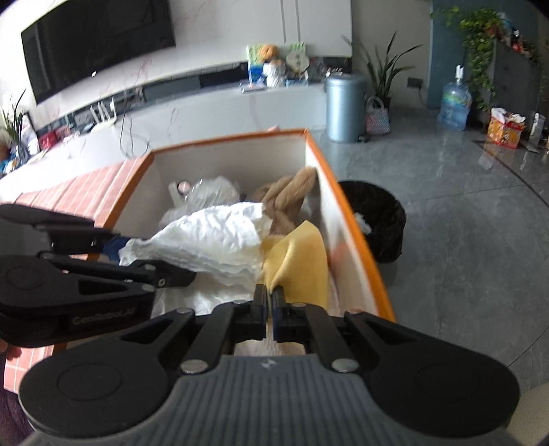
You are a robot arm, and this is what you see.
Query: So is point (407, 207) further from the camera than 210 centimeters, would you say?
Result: no
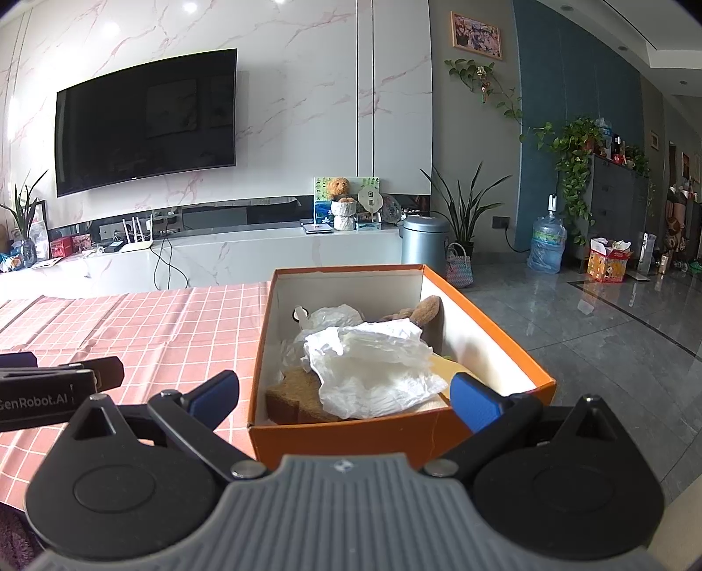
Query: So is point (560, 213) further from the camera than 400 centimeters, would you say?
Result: no
